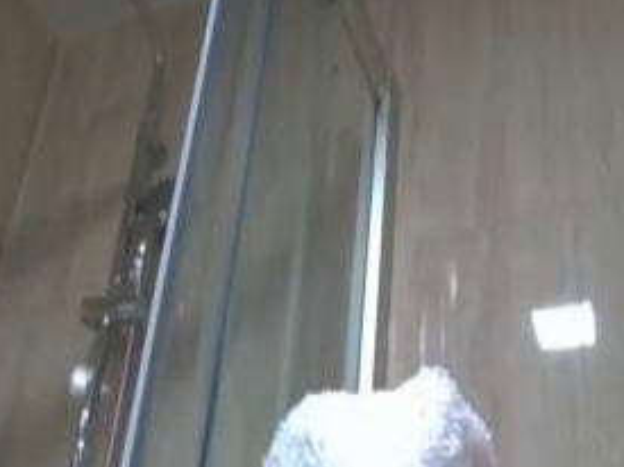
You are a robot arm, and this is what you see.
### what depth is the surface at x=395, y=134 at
1.26 m

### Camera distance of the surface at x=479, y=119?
1.22 m

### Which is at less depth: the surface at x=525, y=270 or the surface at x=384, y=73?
The surface at x=525, y=270

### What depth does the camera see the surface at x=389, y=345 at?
1.11 m

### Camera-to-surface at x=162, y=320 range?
0.70 m

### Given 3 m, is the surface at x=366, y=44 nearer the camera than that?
Yes

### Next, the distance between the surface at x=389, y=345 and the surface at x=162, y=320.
0.49 m

